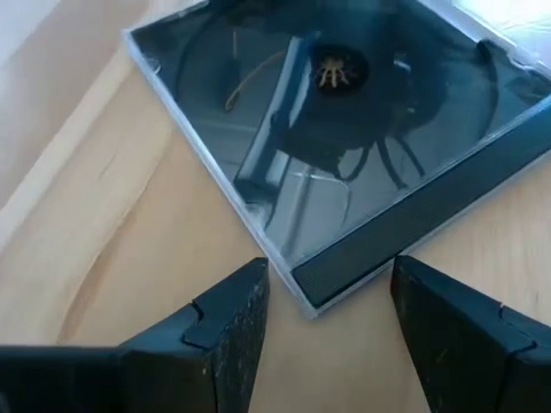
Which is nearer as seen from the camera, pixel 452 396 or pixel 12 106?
pixel 452 396

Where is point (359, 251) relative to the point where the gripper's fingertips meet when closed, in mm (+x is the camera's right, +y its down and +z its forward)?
(12, -7, 2)

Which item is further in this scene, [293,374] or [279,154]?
[279,154]

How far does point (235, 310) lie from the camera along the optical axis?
75 millimetres

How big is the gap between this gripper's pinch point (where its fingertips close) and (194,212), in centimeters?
4.6

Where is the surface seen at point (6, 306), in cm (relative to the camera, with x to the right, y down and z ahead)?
(-7.9, 2.9, 11.0)

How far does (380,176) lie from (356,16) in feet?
0.264

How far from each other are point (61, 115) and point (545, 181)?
0.574ft

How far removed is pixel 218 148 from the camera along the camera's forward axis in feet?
0.437

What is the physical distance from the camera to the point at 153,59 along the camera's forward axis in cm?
15.6

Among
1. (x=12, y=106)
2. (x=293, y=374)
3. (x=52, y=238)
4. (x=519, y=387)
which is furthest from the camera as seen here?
(x=12, y=106)

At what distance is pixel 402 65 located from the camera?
14.5cm

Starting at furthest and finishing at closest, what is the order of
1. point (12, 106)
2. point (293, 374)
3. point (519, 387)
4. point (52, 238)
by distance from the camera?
1. point (12, 106)
2. point (52, 238)
3. point (293, 374)
4. point (519, 387)

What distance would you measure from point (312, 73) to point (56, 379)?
0.135m

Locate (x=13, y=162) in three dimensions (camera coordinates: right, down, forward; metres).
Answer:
(-0.094, -0.016, 0.135)

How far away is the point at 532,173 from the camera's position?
120 millimetres

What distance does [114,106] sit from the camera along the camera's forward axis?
145 millimetres

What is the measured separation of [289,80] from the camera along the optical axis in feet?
0.478

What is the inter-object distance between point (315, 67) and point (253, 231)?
0.242 ft

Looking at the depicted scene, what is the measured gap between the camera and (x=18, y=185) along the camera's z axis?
0.130 m

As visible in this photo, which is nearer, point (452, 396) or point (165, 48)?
point (452, 396)

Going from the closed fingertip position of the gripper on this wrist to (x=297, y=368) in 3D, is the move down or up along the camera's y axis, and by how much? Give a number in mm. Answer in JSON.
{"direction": "down", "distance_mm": 23}

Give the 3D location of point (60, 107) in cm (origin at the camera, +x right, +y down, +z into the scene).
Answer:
(-8.4, -3.9, 14.6)

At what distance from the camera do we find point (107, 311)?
10.7 cm

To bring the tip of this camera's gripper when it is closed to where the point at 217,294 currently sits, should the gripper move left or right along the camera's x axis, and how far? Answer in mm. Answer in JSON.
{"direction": "left", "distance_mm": 26}

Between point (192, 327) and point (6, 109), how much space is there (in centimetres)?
13.5

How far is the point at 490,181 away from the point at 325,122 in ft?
0.194
